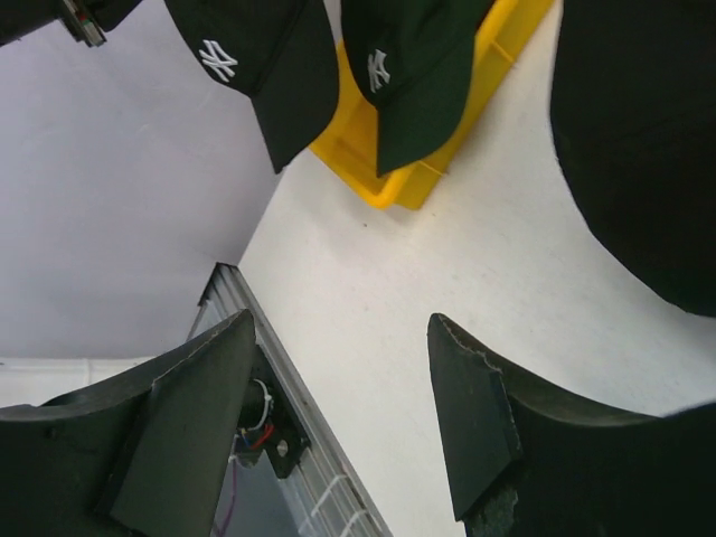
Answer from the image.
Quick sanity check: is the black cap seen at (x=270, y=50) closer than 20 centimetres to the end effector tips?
No
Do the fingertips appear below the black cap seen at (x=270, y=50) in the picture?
Yes
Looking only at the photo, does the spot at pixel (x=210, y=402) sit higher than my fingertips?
No
